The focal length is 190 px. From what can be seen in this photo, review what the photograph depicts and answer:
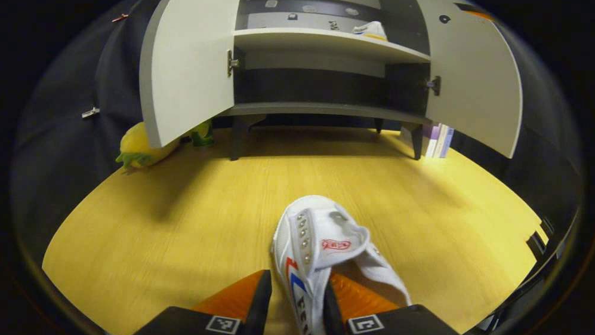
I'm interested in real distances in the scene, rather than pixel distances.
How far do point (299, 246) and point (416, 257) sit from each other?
15.1 cm

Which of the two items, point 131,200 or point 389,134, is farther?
point 389,134

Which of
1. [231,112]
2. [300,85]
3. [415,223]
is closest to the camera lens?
[415,223]

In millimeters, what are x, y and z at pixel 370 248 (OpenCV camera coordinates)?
(63, 77, 141)

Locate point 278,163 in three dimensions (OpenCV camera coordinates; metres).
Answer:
(-0.037, -0.010, 0.382)

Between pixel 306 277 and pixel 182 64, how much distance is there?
0.237 metres

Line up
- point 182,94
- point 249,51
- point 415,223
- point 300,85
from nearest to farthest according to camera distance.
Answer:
point 182,94
point 415,223
point 249,51
point 300,85

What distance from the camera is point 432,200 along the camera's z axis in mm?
282

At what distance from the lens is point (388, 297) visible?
0.109m

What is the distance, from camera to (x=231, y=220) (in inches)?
8.92

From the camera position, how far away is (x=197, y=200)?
0.847ft

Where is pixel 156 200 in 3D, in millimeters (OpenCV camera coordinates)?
(-231, 57, 247)

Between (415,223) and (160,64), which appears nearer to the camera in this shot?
(160,64)

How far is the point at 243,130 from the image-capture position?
369 mm

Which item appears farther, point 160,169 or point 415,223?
point 160,169

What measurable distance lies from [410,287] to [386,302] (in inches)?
4.19

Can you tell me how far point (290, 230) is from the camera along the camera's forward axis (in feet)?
0.578

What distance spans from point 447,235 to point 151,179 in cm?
53.9

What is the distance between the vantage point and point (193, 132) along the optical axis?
1.392ft

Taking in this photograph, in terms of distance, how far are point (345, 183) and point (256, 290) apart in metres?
0.257

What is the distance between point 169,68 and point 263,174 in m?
0.255

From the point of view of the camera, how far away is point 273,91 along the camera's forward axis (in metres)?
0.576

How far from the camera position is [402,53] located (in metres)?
0.340
